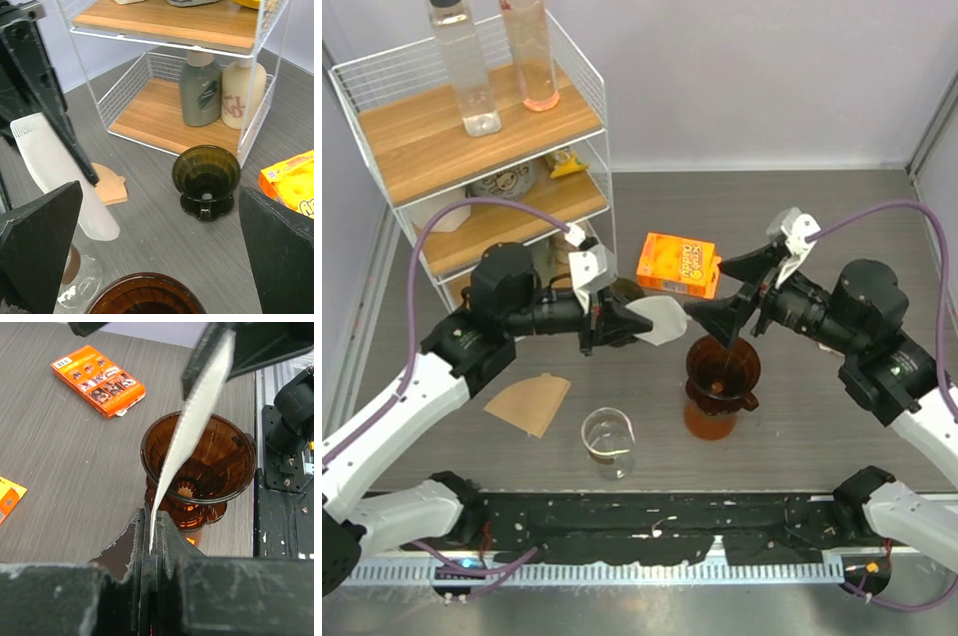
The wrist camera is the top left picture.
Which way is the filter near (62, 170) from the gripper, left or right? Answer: Left, no doubt.
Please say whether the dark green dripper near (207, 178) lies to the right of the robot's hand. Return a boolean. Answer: True
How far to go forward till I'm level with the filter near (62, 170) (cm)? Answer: It's 3.3 centimetres.
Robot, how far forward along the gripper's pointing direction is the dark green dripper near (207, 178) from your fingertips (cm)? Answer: Still 20.6 centimetres.
